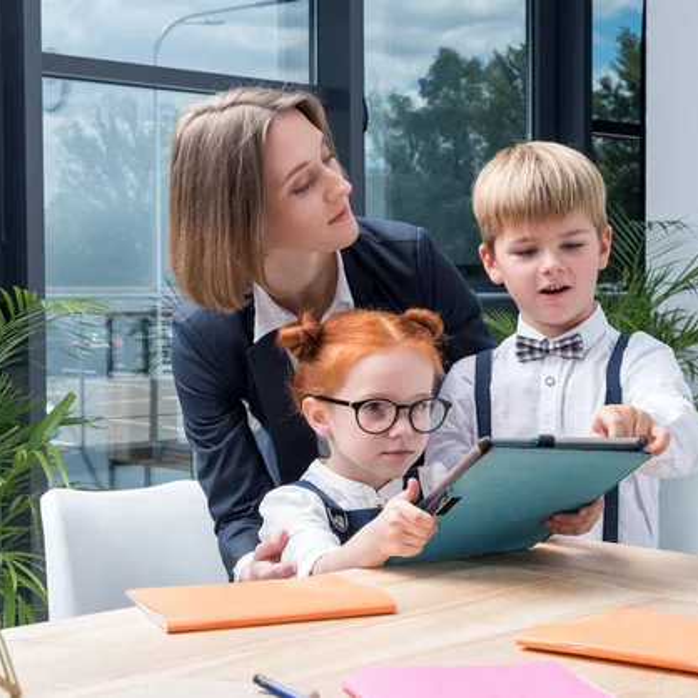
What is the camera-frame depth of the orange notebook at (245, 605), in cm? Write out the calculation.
Opposite edges: (143, 612), (390, 595)
Actual size across the line of sight ~ 22.8 cm
Size in pixels = sqrt((390 - 143)**2 + (612 - 595)**2) = 248 px
Focal length ~ 1260 px
Distance from the camera = focal length * actual size / size in pixels = 1260 * 22.8 / 248 = 115.8 cm
